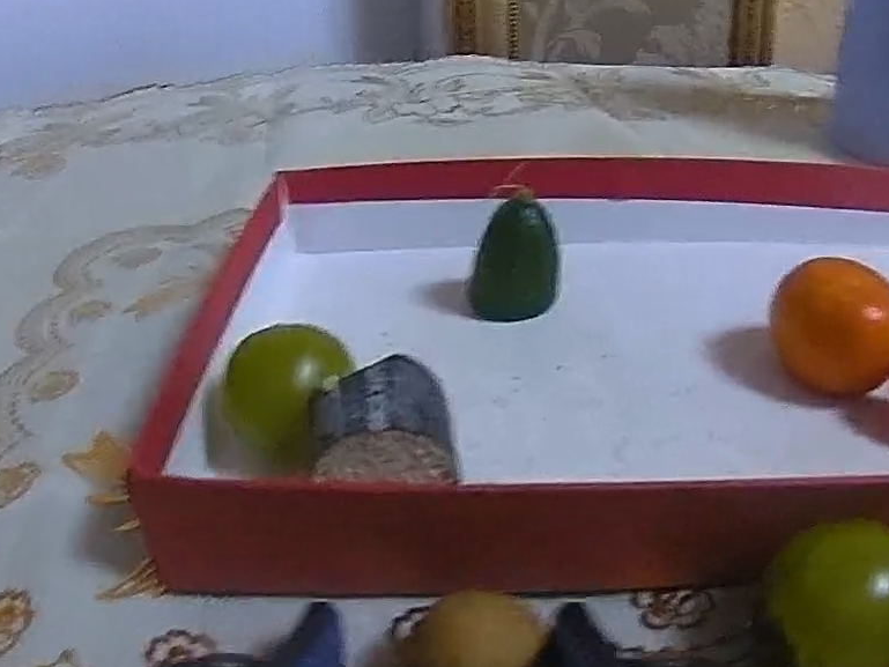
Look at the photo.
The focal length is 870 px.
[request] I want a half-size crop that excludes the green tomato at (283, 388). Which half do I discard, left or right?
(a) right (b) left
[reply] b
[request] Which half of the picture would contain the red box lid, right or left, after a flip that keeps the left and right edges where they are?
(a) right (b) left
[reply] a
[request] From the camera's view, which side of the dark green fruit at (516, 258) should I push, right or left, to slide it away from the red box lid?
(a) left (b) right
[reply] b
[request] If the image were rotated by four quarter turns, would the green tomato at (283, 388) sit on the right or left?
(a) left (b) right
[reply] a
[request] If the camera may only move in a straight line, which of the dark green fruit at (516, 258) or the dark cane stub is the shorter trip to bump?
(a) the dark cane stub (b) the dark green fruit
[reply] a
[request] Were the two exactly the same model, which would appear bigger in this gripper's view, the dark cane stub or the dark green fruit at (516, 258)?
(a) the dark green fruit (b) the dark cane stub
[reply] b
